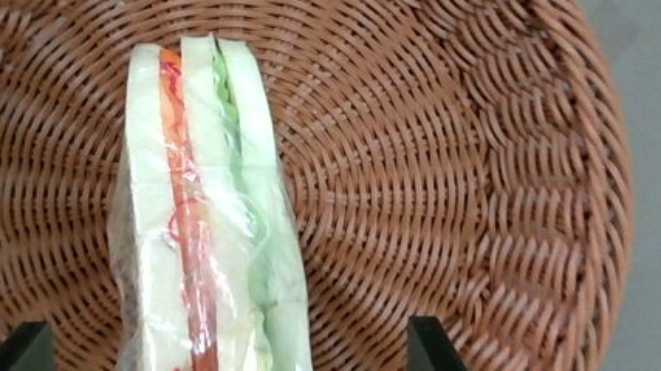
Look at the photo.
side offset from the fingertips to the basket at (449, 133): Right 8.9 centimeters
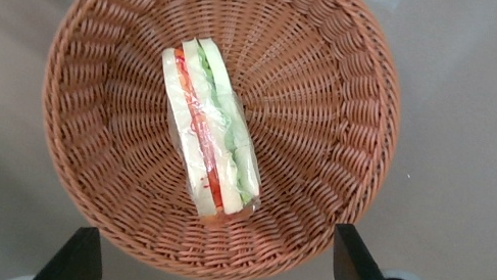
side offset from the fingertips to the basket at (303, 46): Right 6.7 centimeters
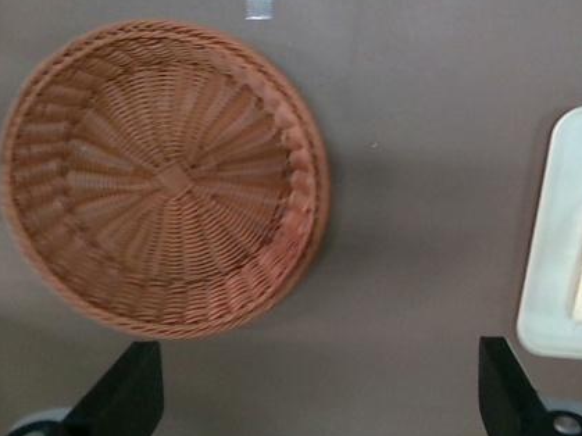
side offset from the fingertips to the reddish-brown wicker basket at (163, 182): Left 17.3 centimeters
